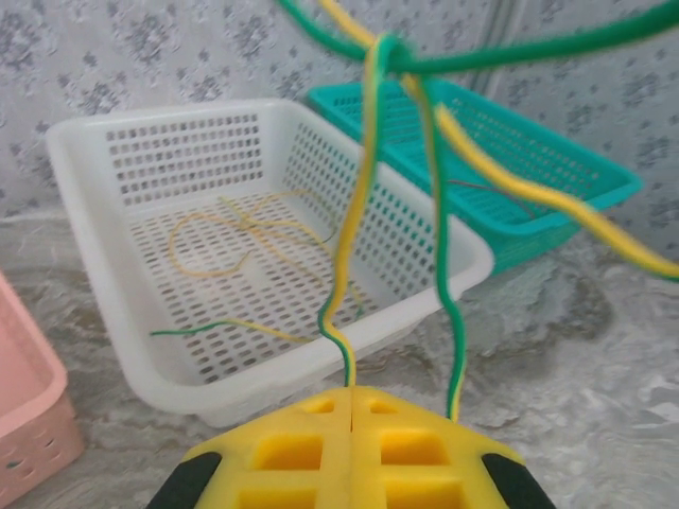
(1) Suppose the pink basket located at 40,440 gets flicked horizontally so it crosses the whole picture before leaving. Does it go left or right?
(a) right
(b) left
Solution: (a)
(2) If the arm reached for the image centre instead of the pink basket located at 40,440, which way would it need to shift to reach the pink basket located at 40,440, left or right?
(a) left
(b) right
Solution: (a)
